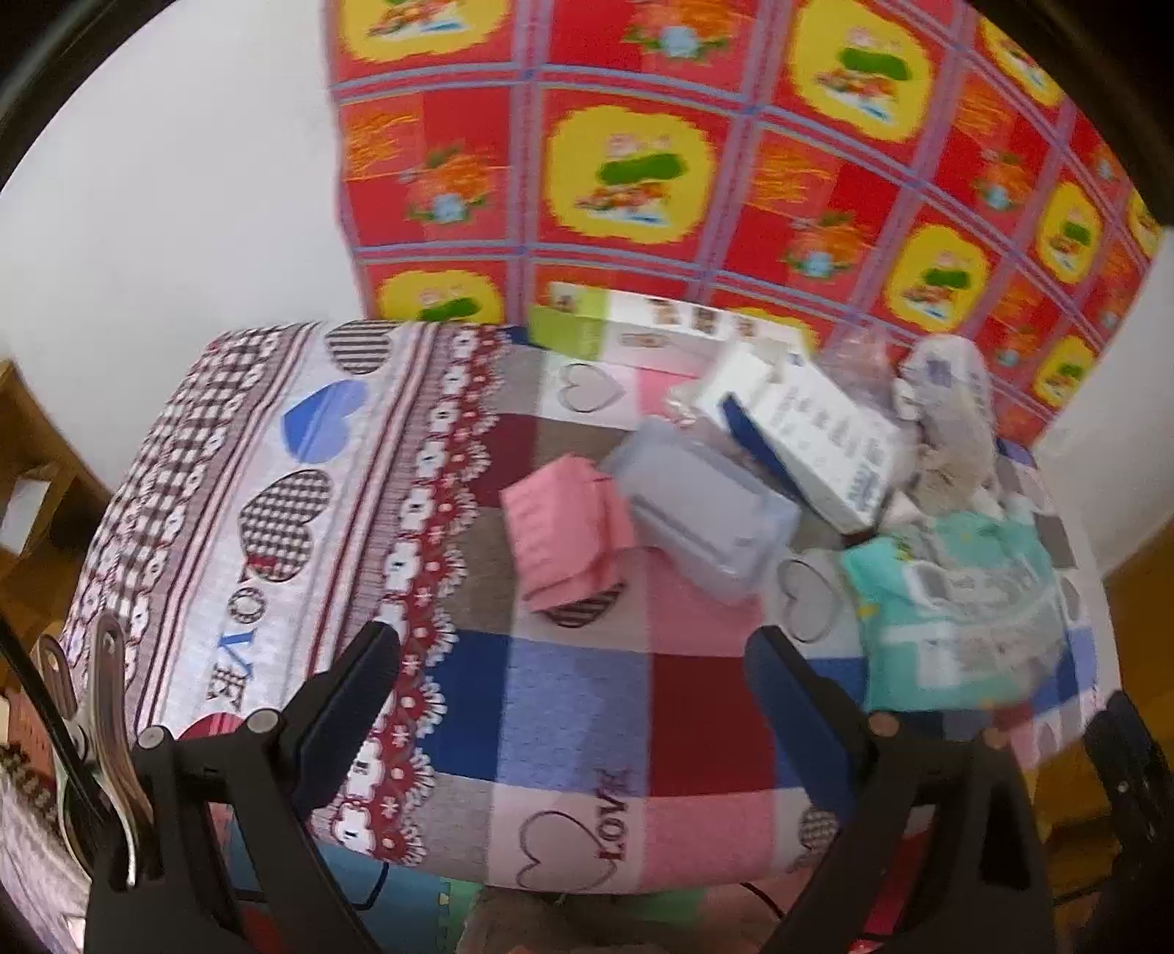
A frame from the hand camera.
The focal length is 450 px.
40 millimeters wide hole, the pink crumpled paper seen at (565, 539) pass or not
No
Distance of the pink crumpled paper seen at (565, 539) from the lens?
23.4 centimeters
